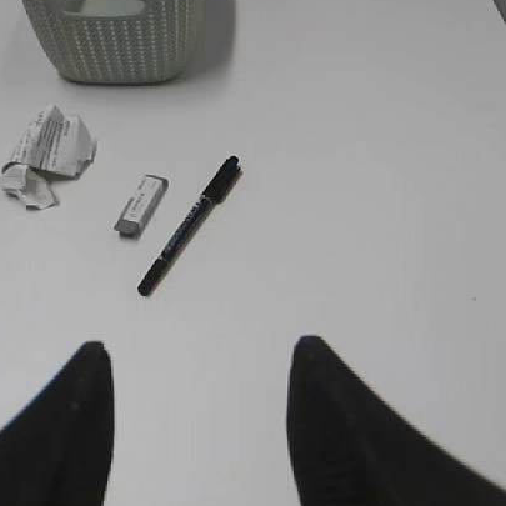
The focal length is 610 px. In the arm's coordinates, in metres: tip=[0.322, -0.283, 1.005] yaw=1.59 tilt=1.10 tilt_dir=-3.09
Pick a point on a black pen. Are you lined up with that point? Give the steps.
Black pen: at (215, 193)
Where the gripper would land, going straight down: below the image
Gap right in the image: about 0.002 m
Gap up in the image: about 0.260 m
Image right, in the arm's axes = (cos(yaw), sin(yaw)) = (cos(1.59), sin(1.59)) = (-0.019, 1.000)
Image up, in the arm's axes = (-sin(yaw), cos(yaw)) = (-1.000, -0.019)
Move = gap right * image right + gap up * image up = 0.002 * (-0.019, 1.000) + 0.260 * (-1.000, -0.019) = (-0.260, -0.003) m
Goal = tip + move = (0.322, -0.283) + (-0.260, -0.003) = (0.062, -0.286) m
Distance to move = sqrt((-0.260)^2 + (-0.003)^2) = 0.260 m
Lined up (within 0.02 m)? 0.260 >= 0.02, so no
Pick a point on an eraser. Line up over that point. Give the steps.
Eraser: at (151, 188)
Where the gripper would land, going straight down: below the image
Gap right in the image: about -0.044 m
Gap up in the image: about 0.266 m
Image right, in the arm's axes = (cos(yaw), sin(yaw)) = (cos(1.59), sin(1.59)) = (-0.019, 1.000)
Image up, in the arm's axes = (-sin(yaw), cos(yaw)) = (-1.000, -0.019)
Move = gap right * image right + gap up * image up = -0.044 * (-0.019, 1.000) + 0.266 * (-1.000, -0.019) = (-0.265, -0.049) m
Goal = tip + move = (0.322, -0.283) + (-0.265, -0.049) = (0.057, -0.332) m
Distance to move = sqrt((-0.265)^2 + (-0.049)^2) = 0.269 m
Lined up to begin with (within 0.02 m)? 0.269 >= 0.02, so no
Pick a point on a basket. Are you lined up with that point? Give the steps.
Basket: at (129, 31)
Where the gripper would land, going straight down: below the image
Gap right in the image: about -0.060 m
Gap up in the image: about 0.386 m
Image right, in the arm's axes = (cos(yaw), sin(yaw)) = (cos(1.59), sin(1.59)) = (-0.019, 1.000)
Image up, in the arm's axes = (-sin(yaw), cos(yaw)) = (-1.000, -0.019)
Move = gap right * image right + gap up * image up = -0.060 * (-0.019, 1.000) + 0.386 * (-1.000, -0.019) = (-0.385, -0.067) m
Goal = tip + move = (0.322, -0.283) + (-0.385, -0.067) = (-0.063, -0.350) m
Distance to move = sqrt((-0.385)^2 + (-0.067)^2) = 0.391 m
Lined up (within 0.02 m)? 0.391 >= 0.02, so no
